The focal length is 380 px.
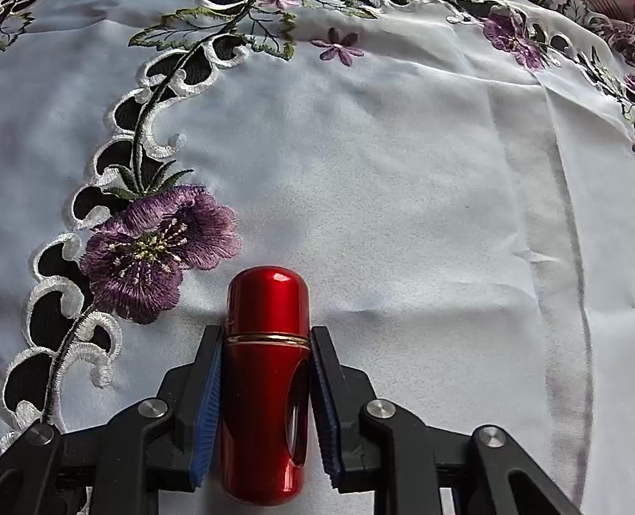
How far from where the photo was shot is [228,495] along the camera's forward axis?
0.317 ft

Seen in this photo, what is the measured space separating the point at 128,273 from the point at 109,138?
0.219 feet

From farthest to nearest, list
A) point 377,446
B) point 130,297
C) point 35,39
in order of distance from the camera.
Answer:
point 35,39 > point 130,297 > point 377,446

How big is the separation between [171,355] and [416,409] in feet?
0.291

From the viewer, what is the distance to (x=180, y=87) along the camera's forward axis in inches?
6.25

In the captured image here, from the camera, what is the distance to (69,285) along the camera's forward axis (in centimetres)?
11.7

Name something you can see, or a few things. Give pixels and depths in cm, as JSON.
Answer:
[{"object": "red capsule", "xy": [268, 360], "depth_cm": 10.4}, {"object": "embroidered white cloth", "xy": [396, 177], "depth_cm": 16.2}]

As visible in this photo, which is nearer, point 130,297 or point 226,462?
point 226,462

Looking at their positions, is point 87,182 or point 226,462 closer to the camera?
point 226,462

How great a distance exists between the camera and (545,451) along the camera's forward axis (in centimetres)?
12.5

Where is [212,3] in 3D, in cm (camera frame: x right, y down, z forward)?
(-6.0, -15.8, 18.7)

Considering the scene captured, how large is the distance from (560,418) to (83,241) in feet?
0.705

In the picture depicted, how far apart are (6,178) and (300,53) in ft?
0.536

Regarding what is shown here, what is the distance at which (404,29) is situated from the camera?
0.648ft

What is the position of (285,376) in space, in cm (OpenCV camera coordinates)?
(-0.9, 3.4, 10.5)

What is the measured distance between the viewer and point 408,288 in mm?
143

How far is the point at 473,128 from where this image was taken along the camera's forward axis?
0.594 feet

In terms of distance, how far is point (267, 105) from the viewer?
0.164 m
